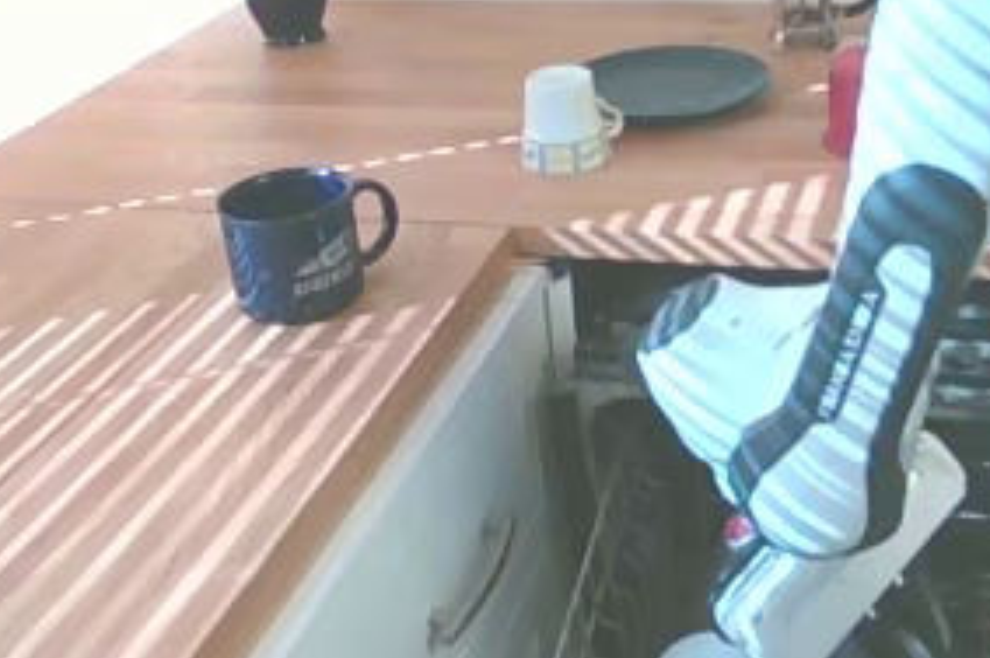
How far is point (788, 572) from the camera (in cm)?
89.5
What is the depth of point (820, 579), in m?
0.910
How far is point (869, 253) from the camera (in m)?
0.678
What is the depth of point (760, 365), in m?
0.846
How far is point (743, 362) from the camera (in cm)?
84.3
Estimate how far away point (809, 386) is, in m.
0.721
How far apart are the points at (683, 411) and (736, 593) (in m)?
0.136
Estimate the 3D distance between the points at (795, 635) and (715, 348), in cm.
21.2
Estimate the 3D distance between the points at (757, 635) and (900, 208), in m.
0.358
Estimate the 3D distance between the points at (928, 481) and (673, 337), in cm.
23.6
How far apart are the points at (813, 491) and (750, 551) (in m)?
0.179
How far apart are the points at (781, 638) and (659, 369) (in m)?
0.203
